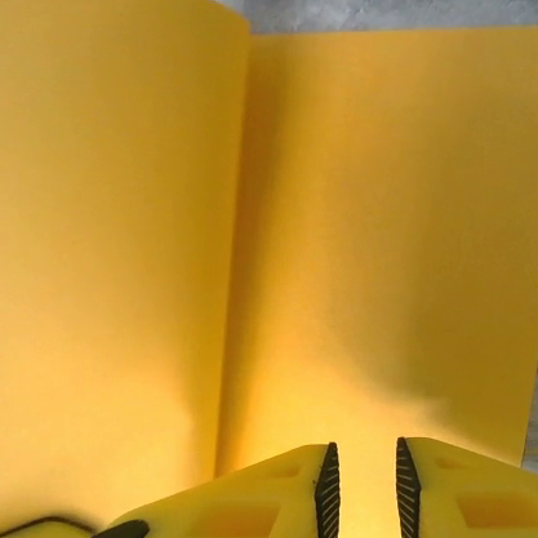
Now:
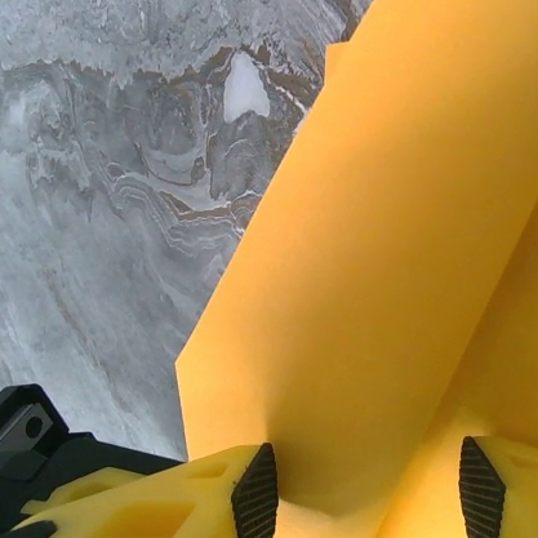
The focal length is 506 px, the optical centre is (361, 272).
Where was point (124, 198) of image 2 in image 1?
out of view
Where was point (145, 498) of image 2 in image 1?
on the gripper
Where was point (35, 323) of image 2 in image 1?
out of view
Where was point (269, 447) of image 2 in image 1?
on the gripper
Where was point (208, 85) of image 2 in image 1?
out of view
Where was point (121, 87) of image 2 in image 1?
out of view
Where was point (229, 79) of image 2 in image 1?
out of view
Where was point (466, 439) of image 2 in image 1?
on the gripper
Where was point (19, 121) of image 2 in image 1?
out of view
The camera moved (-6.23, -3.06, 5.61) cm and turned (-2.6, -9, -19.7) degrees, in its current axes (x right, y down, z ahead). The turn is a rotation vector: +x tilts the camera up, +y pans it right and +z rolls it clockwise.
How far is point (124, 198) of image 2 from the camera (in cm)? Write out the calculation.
Match in image 1: out of view, so can't triangulate
Estimated depth: about 19.8 cm
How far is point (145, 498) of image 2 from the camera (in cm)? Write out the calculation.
Match in image 1: it moves with the camera, so can't triangulate
Estimated depth: about 7.1 cm
